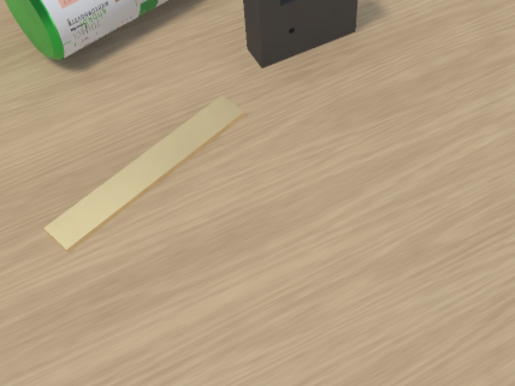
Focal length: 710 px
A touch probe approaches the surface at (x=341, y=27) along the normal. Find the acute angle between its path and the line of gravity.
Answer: About 90°
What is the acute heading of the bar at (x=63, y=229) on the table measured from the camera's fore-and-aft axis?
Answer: About 49°
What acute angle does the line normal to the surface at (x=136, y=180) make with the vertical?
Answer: About 0°
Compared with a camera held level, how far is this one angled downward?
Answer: About 54°
